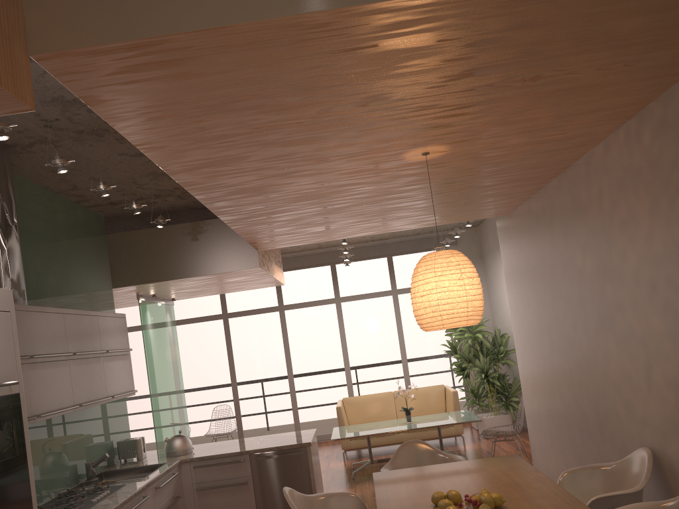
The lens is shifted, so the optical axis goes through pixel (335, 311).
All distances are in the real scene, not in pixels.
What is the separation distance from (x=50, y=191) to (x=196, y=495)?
2968 millimetres

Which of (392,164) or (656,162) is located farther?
(392,164)

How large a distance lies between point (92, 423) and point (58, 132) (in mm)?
2604

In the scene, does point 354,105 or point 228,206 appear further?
point 228,206

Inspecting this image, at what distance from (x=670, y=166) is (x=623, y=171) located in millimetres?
490

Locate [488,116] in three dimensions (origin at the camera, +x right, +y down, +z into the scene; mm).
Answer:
(768, -978, 2933)

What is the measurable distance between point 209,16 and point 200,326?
9018 millimetres

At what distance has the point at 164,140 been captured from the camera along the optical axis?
2653mm

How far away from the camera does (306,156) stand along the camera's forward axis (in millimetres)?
3162

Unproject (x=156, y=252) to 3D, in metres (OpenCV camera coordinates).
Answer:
(-1.87, -0.61, 6.10)

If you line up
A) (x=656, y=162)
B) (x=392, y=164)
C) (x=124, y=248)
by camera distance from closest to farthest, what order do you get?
(x=656, y=162)
(x=392, y=164)
(x=124, y=248)

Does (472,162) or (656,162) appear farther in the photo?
(472,162)

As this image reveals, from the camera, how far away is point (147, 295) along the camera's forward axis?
7.19 m

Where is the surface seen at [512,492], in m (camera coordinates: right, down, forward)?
(0.99, 1.01, 3.25)

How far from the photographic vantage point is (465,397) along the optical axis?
9407 millimetres

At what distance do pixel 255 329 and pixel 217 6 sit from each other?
8821 millimetres

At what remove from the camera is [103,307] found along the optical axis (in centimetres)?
581

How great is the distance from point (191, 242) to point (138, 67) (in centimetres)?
421

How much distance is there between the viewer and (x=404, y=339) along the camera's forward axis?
34.0 ft

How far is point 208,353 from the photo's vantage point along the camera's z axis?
34.4ft

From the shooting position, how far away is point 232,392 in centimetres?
1043

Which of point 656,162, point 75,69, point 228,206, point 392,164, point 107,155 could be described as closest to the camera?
point 75,69

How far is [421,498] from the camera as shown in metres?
3.37
